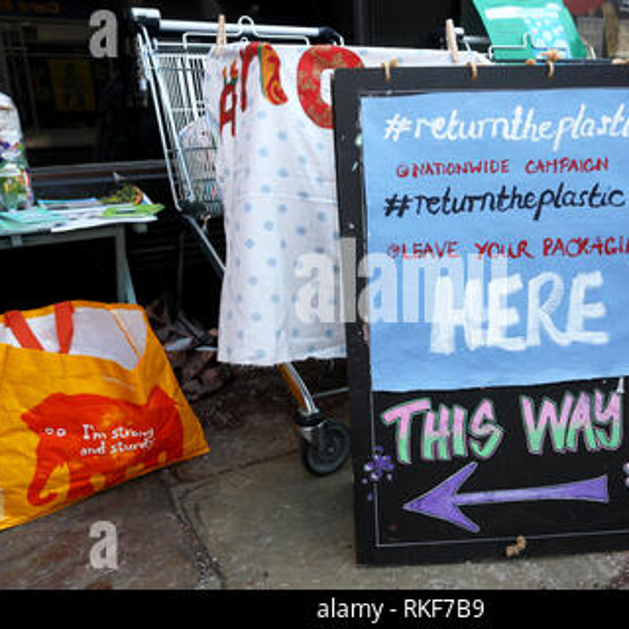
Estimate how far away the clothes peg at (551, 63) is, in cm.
164.2
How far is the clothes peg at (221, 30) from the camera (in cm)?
196.2
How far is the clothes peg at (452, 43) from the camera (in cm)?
170.9
